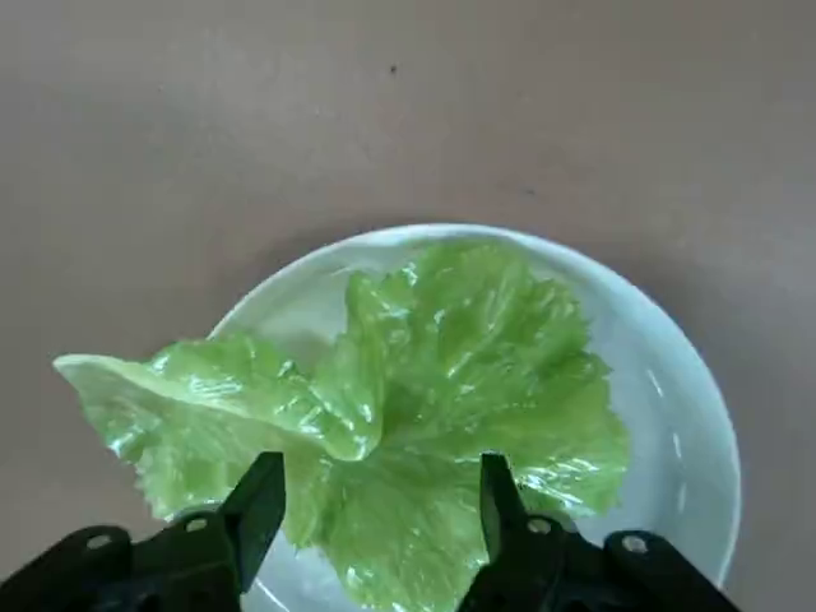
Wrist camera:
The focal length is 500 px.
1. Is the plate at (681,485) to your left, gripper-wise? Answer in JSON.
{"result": false}
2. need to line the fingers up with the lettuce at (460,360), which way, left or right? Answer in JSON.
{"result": "right"}
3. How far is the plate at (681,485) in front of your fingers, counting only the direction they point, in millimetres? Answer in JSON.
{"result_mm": 11}
